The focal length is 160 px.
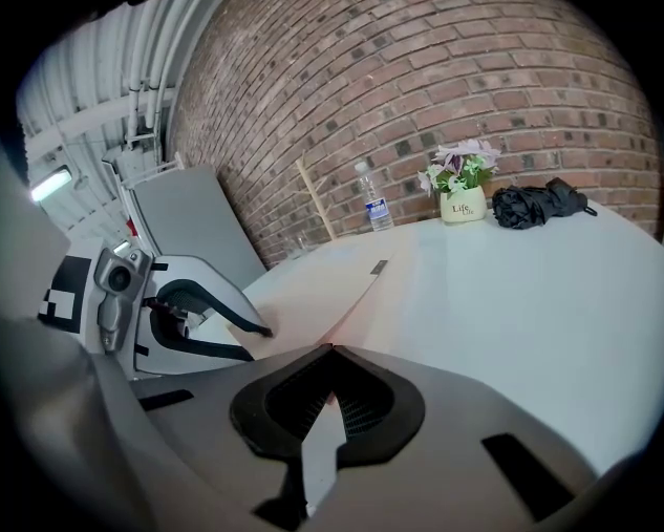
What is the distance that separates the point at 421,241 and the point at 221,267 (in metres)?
0.975

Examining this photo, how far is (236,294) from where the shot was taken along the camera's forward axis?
0.112m

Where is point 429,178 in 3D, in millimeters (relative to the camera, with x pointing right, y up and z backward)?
(251, 225, -340)

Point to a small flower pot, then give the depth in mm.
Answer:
(462,204), 305 mm

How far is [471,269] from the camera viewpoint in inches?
7.79

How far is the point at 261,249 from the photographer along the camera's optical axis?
1.073 m

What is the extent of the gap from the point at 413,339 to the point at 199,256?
99.8cm

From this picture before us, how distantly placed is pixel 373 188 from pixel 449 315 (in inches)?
14.73

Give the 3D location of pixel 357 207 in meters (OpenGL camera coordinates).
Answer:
(0.094, 0.221, -0.569)

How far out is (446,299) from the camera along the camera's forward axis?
180 mm

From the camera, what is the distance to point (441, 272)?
0.228m

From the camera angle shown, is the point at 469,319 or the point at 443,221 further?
the point at 443,221

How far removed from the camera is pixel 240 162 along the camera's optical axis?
2.374ft

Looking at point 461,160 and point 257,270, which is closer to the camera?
point 461,160

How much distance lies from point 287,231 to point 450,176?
0.751 meters

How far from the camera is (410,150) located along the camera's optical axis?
0.378 meters

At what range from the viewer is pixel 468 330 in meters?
0.131

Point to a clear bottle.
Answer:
(378,211)
